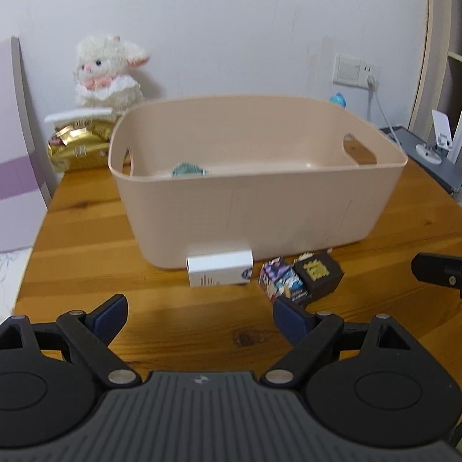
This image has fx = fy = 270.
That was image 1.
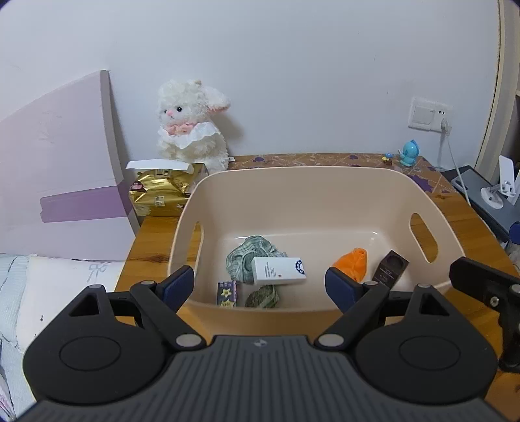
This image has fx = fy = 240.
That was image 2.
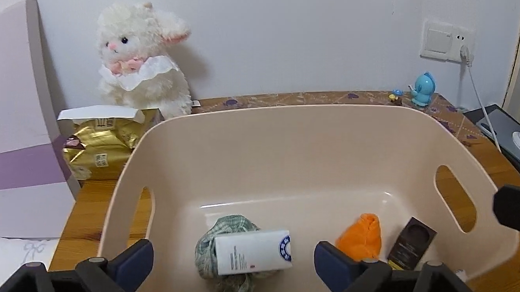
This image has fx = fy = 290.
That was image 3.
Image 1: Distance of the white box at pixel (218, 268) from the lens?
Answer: 229 mm
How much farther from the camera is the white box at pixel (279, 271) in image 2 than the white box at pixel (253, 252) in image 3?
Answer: 44 mm
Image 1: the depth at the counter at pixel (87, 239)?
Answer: 300 mm
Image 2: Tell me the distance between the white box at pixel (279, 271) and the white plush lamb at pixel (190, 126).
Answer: 325 mm
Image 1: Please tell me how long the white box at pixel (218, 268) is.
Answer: 56 mm
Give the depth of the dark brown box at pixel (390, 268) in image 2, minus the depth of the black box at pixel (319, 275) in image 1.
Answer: 45 mm
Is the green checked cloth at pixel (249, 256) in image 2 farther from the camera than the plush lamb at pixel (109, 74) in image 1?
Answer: No
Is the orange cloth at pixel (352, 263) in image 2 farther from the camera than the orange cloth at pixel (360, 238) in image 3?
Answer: Yes
